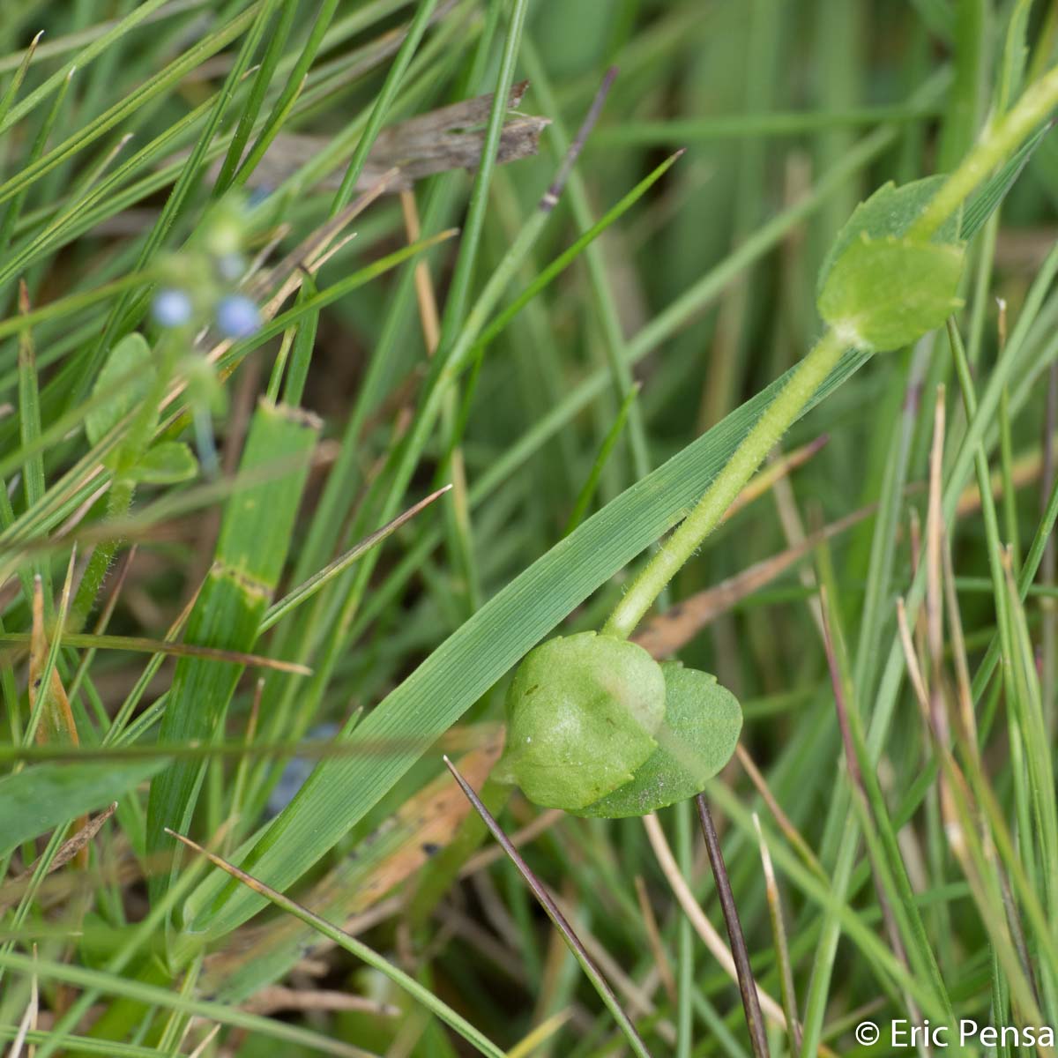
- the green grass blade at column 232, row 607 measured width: 0.4 cm
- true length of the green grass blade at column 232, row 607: 3.3 cm
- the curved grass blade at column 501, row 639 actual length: 8.0 cm
